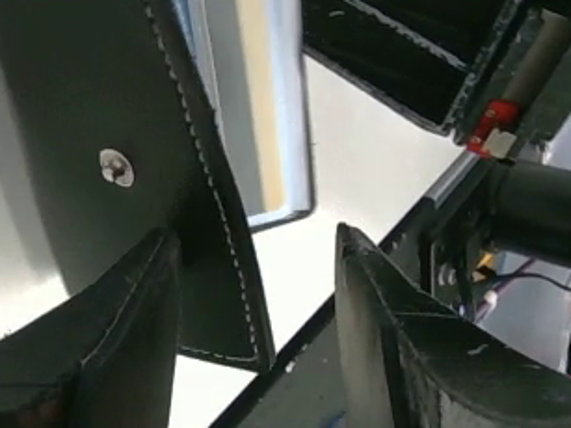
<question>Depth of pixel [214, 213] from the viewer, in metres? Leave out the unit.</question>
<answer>0.146</answer>
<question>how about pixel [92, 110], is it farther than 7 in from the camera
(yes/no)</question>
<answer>no</answer>
